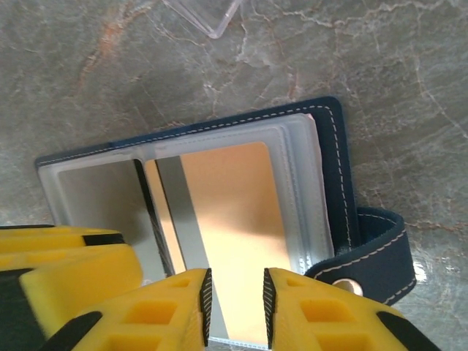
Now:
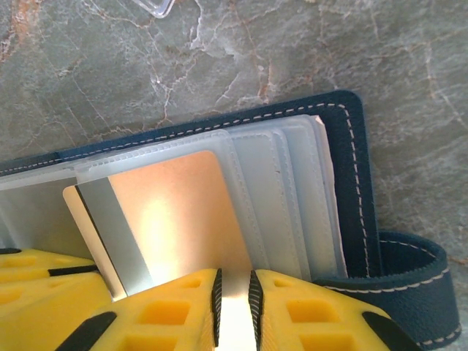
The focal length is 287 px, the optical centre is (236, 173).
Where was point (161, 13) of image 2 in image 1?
[215, 35]
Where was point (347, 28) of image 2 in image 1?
[356, 46]
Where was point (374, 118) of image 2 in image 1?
[377, 113]
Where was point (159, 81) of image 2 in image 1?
[210, 85]
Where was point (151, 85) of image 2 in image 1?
[204, 89]
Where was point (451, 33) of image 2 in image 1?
[433, 48]
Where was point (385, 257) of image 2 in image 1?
moved
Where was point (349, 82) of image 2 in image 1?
[357, 85]
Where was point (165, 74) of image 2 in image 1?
[215, 80]
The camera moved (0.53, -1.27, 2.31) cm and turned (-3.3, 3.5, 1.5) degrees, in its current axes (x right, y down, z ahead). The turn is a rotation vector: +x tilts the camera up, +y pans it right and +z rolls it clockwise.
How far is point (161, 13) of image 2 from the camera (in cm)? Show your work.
Match in image 1: (215, 35)
Lens distortion: small
Corrected for the turn = (215, 35) rotated by (3.3, -3.5, -1.5) degrees = (192, 14)
Shift in x = 192 - 161 = 31 px
Pixels from centre = 192 - 236 = -44 px
Depth = (focal length × move right - pixels from centre × move ahead) / shift = (287 × 0.53 - (-44) × 2.31) / 31 = (152.11 - (-101.64)) / 31 = 253.75 / 31 = 8.2 cm
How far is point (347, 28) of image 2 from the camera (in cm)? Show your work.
Match in image 1: (356, 46)
Lens distortion: small
Corrected for the turn = (356, 46) rotated by (3.3, -3.5, -1.5) degrees = (335, 26)
Shift in x = 335 - 347 = -12 px
Pixels from centre = 335 - 236 = 99 px
Depth = (focal length × move right - pixels from centre × move ahead) / shift = (287 × 0.53 - 99 × 2.31) / (-12) = (152.11 - 228.69) / (-12) = -76.58 / (-12) = 6.4 cm
